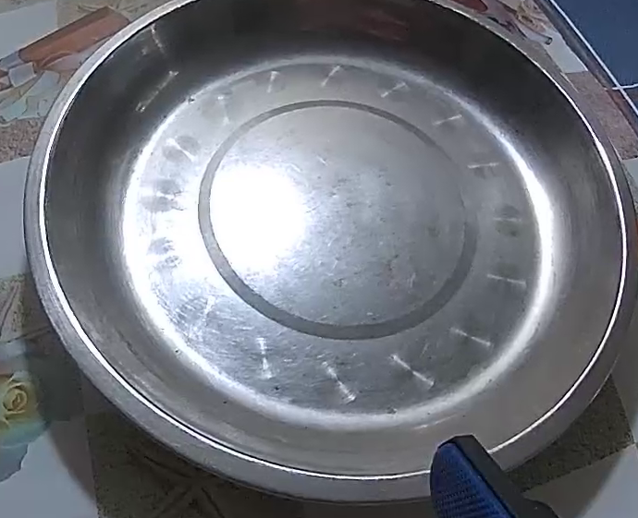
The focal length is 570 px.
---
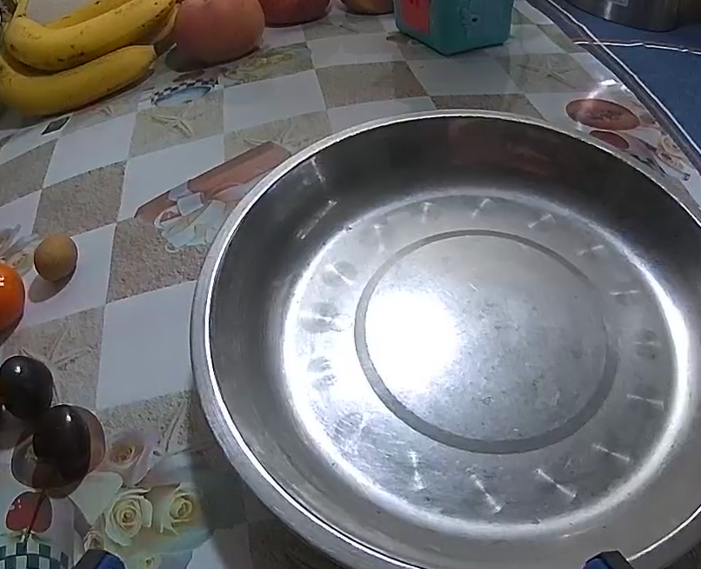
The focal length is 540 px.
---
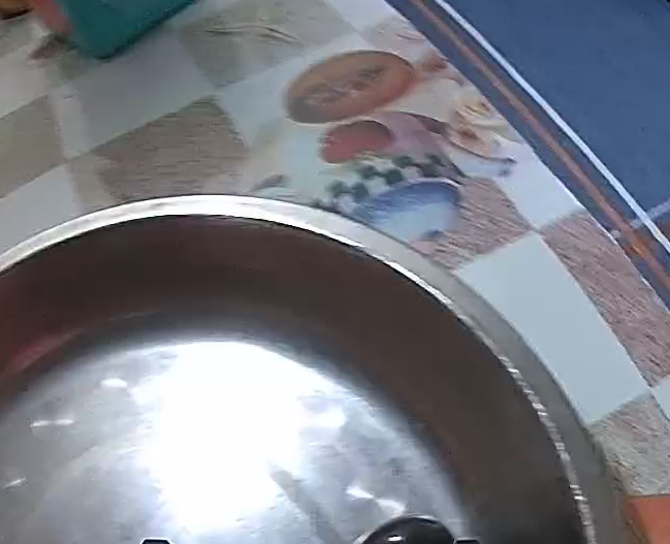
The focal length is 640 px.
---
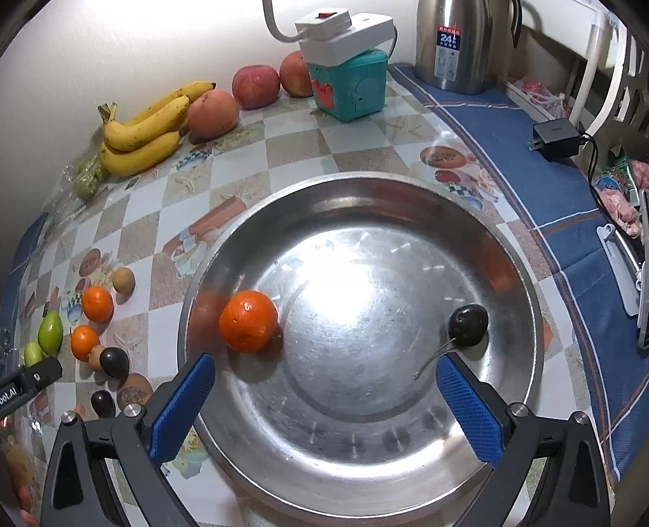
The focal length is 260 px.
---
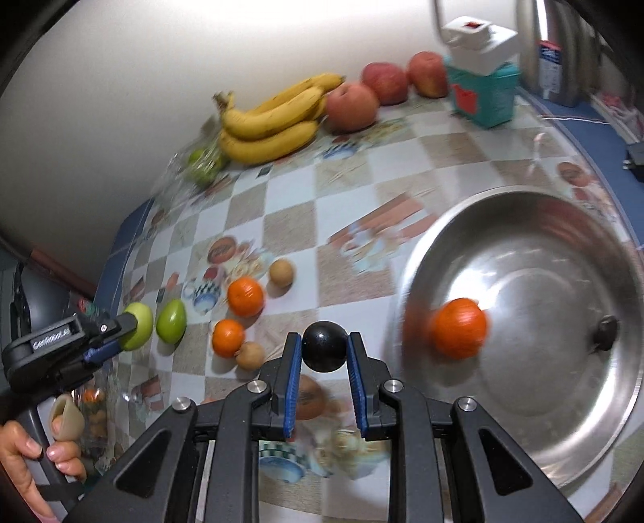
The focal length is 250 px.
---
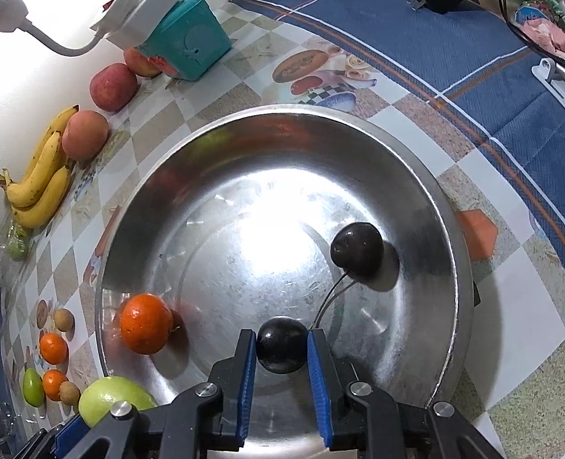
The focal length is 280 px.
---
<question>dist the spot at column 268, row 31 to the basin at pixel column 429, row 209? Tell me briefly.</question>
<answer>The distance is about 27.3 cm.</answer>
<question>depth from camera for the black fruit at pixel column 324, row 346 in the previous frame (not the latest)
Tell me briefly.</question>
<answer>The depth is 11.8 cm.</answer>
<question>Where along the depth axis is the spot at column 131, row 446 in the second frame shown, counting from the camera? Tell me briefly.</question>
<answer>Around 20.1 cm.</answer>
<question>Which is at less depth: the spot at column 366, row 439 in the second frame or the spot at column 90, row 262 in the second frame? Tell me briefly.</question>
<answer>Going with the spot at column 366, row 439 in the second frame.</answer>
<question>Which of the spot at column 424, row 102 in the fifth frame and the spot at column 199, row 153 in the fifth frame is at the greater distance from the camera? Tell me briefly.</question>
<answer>The spot at column 199, row 153 in the fifth frame is the more distant one.</answer>
